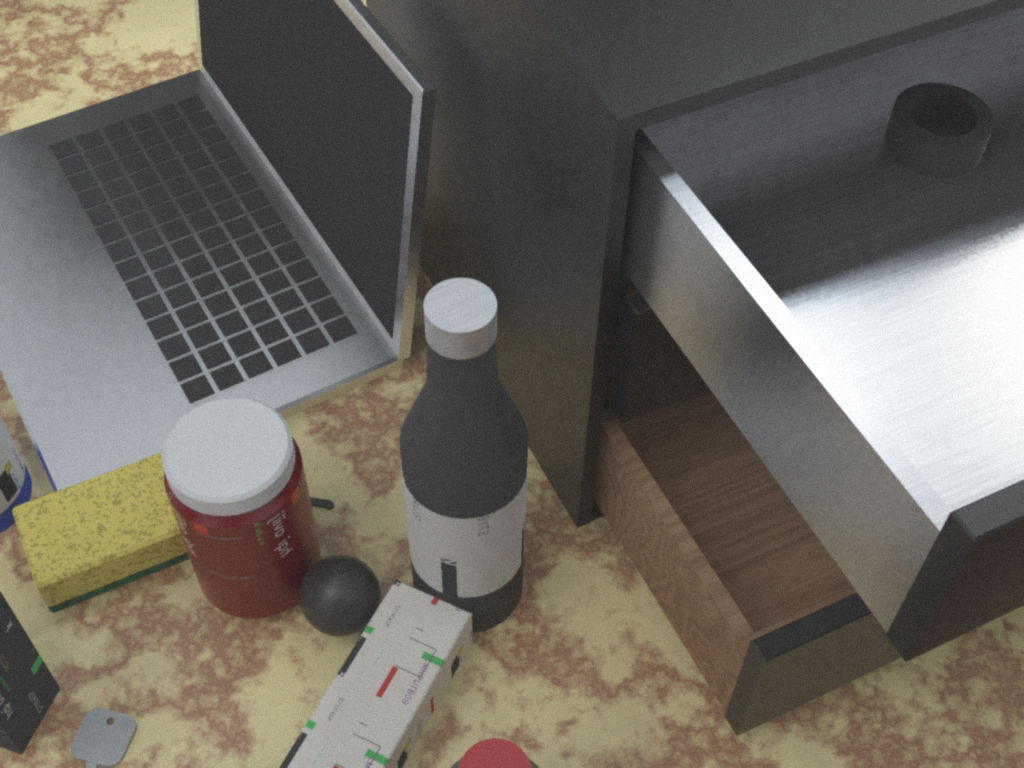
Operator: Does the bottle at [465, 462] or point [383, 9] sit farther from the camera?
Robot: point [383, 9]
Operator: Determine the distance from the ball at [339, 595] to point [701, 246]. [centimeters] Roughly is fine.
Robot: 28
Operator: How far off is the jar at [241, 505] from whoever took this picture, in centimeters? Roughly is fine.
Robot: 60
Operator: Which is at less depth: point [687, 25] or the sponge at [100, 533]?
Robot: point [687, 25]
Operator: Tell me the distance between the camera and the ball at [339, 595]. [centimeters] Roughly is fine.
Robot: 65
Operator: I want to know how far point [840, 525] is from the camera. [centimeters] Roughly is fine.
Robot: 47
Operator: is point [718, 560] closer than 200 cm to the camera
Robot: yes
